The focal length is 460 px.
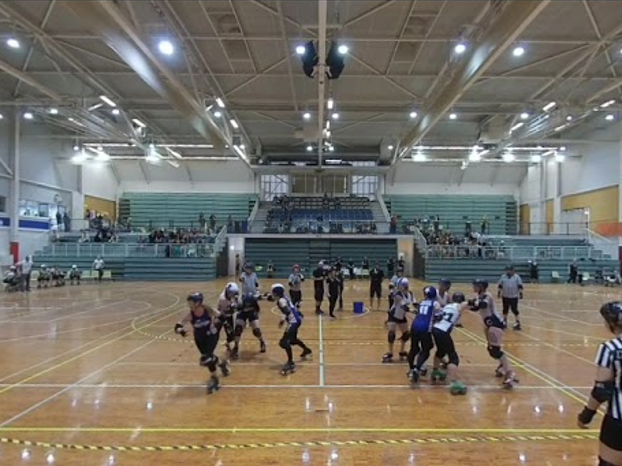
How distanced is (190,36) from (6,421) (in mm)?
16941

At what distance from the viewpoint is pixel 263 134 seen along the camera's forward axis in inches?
1495

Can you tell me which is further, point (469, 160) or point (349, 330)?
point (469, 160)

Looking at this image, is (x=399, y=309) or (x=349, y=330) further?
(x=349, y=330)

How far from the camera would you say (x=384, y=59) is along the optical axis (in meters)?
22.0

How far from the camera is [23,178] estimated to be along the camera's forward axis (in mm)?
33393

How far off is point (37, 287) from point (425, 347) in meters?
25.2

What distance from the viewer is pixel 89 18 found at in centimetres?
1297

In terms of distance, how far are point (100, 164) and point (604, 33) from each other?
40861 mm

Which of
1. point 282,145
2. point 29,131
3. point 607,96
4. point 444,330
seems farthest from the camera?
point 282,145

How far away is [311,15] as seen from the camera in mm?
17244

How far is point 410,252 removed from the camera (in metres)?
37.3

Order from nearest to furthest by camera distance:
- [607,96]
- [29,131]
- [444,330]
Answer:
[444,330]
[607,96]
[29,131]

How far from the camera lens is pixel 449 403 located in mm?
7041

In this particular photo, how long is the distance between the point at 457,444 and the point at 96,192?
44.5 meters

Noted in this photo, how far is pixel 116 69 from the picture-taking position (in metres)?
23.6

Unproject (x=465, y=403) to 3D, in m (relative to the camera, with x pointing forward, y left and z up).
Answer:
(7.04, -2.42, -2.67)

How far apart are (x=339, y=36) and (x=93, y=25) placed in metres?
8.99

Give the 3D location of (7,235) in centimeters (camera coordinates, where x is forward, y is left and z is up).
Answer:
(3164, 2060, -21)

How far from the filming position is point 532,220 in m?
44.3

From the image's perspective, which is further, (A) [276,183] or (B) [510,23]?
(A) [276,183]

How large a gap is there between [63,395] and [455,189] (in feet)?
147

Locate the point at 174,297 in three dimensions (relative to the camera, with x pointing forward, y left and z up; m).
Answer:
(22.30, 6.61, -3.13)
